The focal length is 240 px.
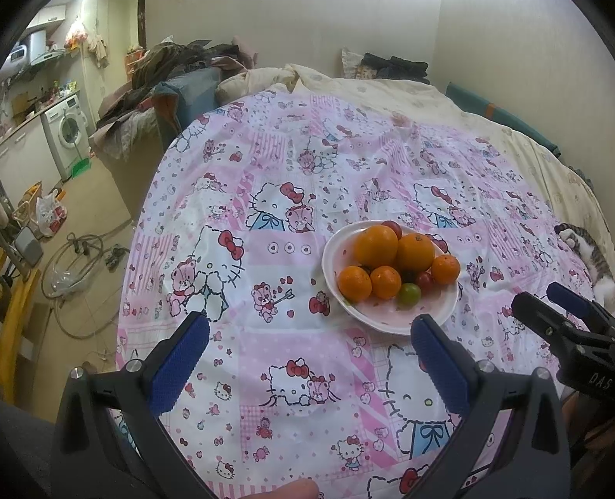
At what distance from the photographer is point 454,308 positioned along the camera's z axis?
10.22 inches

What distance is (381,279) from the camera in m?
0.284

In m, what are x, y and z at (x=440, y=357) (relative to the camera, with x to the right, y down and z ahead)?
(0.051, 0.041, 0.074)

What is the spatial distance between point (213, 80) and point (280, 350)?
30.60 inches

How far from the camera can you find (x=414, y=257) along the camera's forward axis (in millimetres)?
303

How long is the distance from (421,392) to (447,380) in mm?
191

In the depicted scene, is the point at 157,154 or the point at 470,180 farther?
the point at 157,154

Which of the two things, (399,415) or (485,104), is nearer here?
(399,415)

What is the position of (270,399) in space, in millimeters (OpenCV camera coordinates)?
(-35, 144, 194)

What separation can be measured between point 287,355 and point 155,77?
36.75 inches

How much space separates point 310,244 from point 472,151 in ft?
2.386

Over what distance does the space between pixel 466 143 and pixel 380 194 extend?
57.8cm

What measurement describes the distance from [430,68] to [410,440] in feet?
6.595

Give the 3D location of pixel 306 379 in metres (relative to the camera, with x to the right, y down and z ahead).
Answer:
(-0.001, 0.132, 0.218)

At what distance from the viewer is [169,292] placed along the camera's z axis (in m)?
0.254

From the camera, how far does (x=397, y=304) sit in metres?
0.295

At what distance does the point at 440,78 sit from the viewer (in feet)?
3.812

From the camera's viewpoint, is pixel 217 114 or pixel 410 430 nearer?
pixel 410 430

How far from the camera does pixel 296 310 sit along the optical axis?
0.277m

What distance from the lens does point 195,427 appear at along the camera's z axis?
158 mm

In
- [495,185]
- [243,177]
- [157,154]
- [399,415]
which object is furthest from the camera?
[157,154]

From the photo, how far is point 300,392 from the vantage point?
8.10 inches

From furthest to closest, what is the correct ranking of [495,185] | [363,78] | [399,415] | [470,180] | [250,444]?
[363,78] > [495,185] > [470,180] > [399,415] > [250,444]
